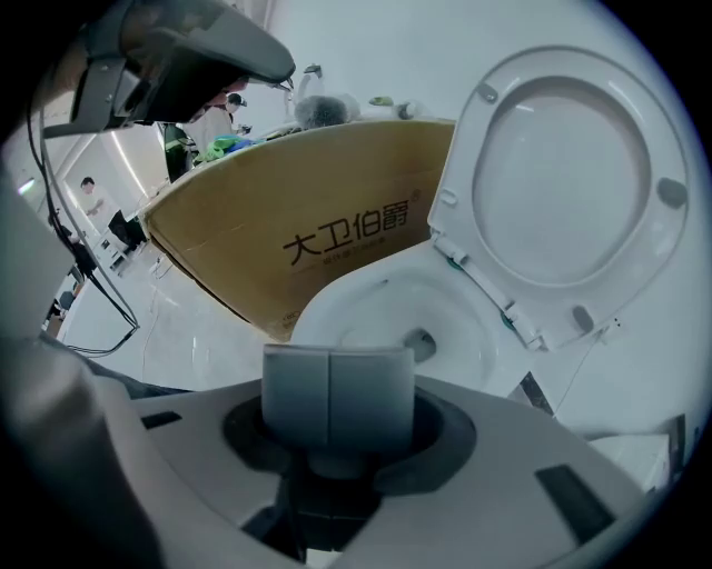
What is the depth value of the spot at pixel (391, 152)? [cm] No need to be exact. It's roughly 29 cm from the lens.
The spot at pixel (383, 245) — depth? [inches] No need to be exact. Around 19 in.
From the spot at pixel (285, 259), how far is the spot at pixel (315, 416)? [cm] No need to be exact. I'd say 37 cm.
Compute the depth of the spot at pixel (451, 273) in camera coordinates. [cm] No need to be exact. Somewhere near 34 cm.
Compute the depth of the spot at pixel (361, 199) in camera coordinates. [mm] 353 mm.
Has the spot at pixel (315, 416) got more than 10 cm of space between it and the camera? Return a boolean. false
